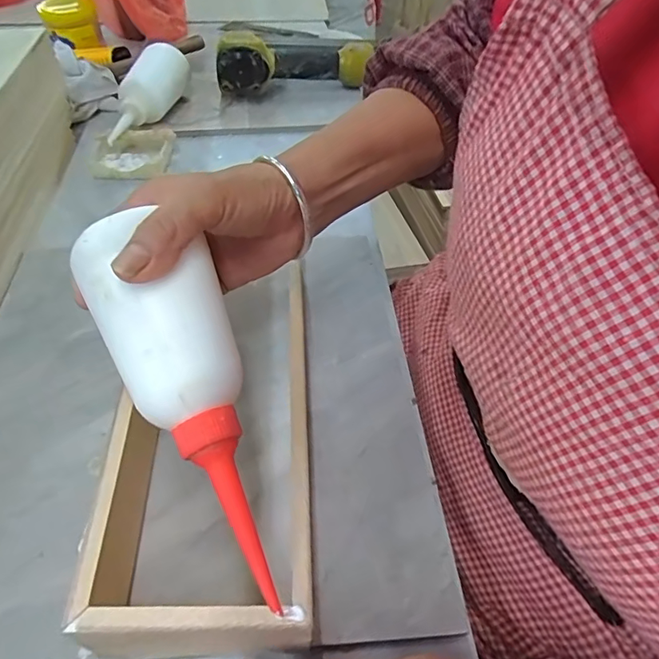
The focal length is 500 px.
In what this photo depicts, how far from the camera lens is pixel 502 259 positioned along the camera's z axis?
0.613 feet

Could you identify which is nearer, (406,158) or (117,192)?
(406,158)

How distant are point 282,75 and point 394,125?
37.5 cm

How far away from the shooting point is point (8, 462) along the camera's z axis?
30.0 centimetres

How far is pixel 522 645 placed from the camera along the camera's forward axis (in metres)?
0.289

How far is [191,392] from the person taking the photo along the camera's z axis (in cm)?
21.1

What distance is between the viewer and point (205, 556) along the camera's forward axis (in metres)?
0.277

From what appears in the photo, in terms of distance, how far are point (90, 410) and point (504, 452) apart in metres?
0.251

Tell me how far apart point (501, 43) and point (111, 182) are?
0.431 m

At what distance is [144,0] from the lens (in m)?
0.643

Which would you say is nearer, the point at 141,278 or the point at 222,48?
the point at 141,278

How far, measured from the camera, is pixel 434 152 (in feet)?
1.056

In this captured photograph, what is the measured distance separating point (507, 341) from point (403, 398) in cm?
16.5

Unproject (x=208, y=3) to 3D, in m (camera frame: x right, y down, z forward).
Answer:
(-0.244, -0.657, 0.947)

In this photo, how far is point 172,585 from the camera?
0.877 feet

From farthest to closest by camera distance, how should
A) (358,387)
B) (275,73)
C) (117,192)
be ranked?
(275,73) > (117,192) > (358,387)

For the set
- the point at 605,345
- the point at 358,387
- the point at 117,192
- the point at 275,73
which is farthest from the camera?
the point at 275,73

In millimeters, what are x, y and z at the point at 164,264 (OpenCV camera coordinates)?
(-72, -29, 214)

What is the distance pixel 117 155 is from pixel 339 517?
17.41 inches

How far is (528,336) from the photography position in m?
0.180

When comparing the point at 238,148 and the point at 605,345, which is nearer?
the point at 605,345

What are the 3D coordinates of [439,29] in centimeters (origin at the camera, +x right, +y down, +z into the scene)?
(7.0, -19.1, 30.9)

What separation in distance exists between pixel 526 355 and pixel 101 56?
72.7 cm
